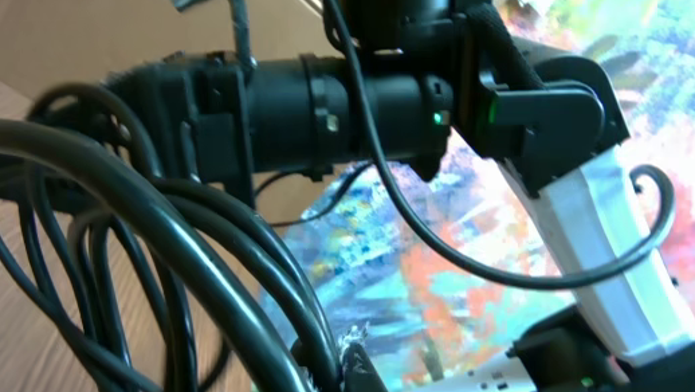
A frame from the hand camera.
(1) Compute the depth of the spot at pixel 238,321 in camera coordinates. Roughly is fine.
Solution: 6 cm
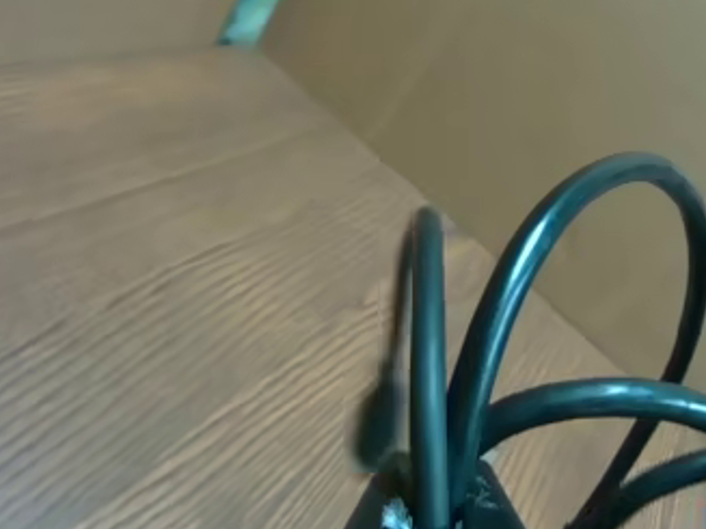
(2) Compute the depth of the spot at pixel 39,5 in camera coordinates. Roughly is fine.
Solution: 65 cm
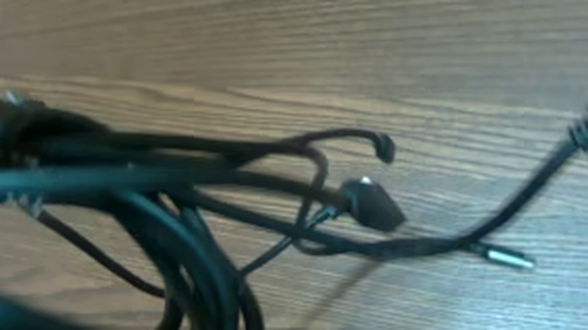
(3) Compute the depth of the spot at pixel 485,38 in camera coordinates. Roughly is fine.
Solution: 47 cm
